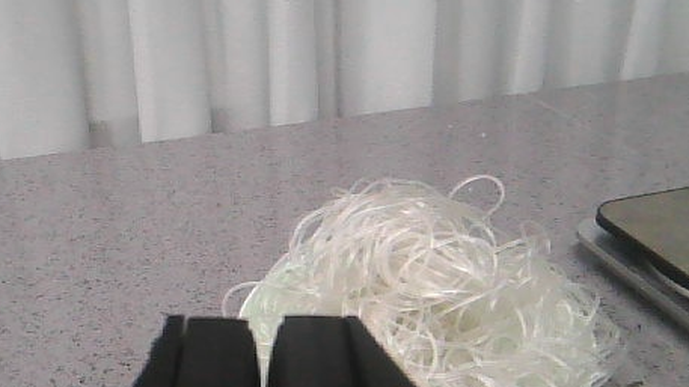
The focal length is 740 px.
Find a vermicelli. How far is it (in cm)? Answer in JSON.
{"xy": [448, 297], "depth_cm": 33.8}
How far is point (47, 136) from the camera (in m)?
0.71
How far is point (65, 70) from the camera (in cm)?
70.0
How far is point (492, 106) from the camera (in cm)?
76.0
